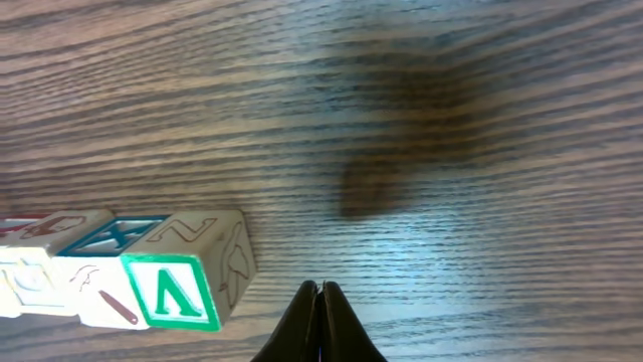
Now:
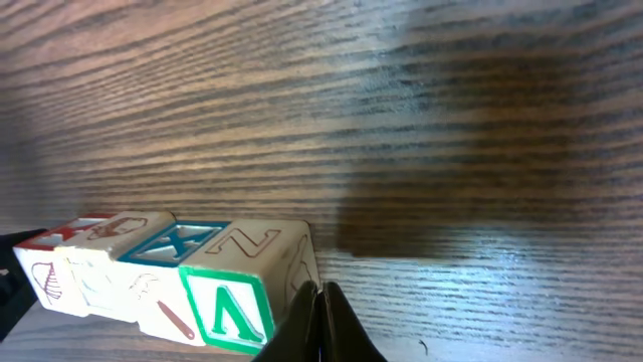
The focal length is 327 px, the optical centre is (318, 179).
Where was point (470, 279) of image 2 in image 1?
[380, 250]
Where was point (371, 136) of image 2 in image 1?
[293, 133]
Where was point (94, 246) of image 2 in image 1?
[30, 244]
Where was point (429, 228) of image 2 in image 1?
[345, 210]
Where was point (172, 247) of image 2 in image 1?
[113, 240]
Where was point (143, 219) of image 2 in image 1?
[81, 217]
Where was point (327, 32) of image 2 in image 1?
[253, 45]
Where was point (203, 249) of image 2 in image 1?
[144, 239]
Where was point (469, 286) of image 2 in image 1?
[379, 256]
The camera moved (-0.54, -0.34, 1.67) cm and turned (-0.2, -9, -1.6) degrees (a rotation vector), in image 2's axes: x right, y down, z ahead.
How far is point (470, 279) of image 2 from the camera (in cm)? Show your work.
In image 1: (380, 250)
Lens distortion: small
Without the rotation = (380, 250) rotated by (0.2, 9, 1.6) degrees = (433, 254)
Shift in x = 433 − 470 = -37 px
Pixels from centre = 433 − 318 = 115 px
Depth = (focal length × move right − pixels from centre × move ahead) / shift = (327 × (-0.54) − 115 × 1.67) / (-37) = (-176.58 − 192.05) / (-37) = -368.63 / (-37) = 10.0 cm
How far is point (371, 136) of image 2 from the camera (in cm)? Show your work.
In image 1: (293, 133)
Lens distortion: small
Without the rotation = (293, 133) rotated by (0.2, 9, 1.6) degrees = (346, 132)
Shift in x = 346 − 371 = -25 px
Pixels from centre = 346 − 318 = 28 px
Depth = (focal length × move right − pixels from centre × move ahead) / shift = (327 × (-0.54) − 28 × 1.67) / (-25) = (-176.58 − 46.76) / (-25) = -223.34 / (-25) = 8.9 cm
